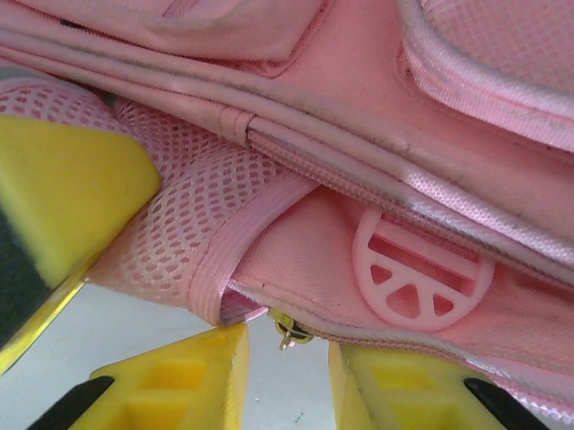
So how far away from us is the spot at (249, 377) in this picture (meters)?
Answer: Roughly 0.195 m from the viewpoint.
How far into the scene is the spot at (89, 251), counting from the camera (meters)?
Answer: It's 0.070 m away.
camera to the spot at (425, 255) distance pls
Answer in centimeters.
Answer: That's 8.3 cm.
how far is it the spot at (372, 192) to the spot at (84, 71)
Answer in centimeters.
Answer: The distance is about 9.0 cm.
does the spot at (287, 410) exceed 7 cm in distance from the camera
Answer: Yep.
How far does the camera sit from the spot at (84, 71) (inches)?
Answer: The depth is 4.0 in.
